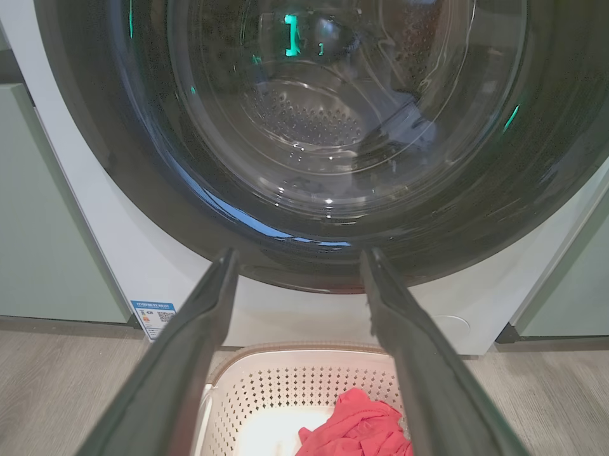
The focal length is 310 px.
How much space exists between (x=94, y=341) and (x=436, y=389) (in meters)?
0.729

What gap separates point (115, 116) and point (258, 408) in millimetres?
439

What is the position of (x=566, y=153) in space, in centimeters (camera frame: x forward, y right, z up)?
(26.1, 22.8, 6.5)

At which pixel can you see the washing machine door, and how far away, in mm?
[322,114], 319 mm

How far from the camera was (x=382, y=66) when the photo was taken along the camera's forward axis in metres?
0.285

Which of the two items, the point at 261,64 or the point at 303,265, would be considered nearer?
the point at 261,64

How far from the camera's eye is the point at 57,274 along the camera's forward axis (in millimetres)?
459

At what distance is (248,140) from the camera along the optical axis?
338 mm

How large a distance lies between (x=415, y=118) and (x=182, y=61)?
0.231 m

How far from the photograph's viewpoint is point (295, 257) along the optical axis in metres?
0.358

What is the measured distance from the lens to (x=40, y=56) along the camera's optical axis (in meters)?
0.269

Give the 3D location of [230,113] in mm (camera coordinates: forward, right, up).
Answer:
(320, -76, 118)

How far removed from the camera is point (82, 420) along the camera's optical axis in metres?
0.499

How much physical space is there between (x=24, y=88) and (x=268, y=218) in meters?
0.271

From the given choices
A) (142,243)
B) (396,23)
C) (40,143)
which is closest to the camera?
(396,23)

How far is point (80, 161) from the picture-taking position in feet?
1.102

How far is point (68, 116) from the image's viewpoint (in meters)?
0.304

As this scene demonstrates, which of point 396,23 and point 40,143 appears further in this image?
point 40,143
